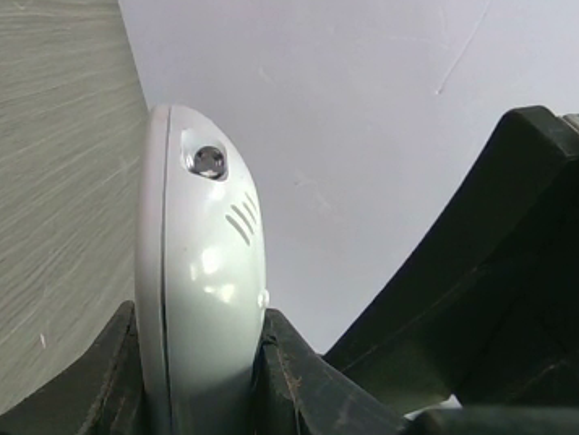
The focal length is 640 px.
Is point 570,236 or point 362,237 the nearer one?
point 570,236

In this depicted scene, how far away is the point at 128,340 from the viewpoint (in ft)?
0.37

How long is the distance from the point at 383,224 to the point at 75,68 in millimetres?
391

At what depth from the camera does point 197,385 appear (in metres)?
0.10

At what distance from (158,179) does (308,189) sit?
24.89 inches

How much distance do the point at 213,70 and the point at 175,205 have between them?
2.022 feet

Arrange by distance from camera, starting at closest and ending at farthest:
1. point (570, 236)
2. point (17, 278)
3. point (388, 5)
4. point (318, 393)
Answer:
point (318, 393)
point (570, 236)
point (17, 278)
point (388, 5)

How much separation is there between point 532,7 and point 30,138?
515 mm

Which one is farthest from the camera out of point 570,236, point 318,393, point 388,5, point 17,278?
point 388,5

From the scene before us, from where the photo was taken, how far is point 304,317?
2.555 feet

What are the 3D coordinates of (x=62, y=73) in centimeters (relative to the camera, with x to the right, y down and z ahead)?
(-16.9, -10.7, 46.3)

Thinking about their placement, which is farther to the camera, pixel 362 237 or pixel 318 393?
pixel 362 237

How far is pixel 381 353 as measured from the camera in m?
0.17

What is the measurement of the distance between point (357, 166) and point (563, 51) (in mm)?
234

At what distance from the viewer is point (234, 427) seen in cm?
10.5

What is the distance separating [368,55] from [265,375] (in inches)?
24.25

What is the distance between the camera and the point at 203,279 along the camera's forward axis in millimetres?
91

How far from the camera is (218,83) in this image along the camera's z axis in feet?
2.27

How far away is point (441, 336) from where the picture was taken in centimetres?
17.1

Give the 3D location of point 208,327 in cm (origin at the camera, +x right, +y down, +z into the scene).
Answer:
(-1.2, 1.6, 9.4)

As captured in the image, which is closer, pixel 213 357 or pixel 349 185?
pixel 213 357

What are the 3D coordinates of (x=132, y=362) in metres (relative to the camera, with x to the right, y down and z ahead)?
(-0.026, 0.024, 0.102)

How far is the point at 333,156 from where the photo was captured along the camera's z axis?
716 millimetres
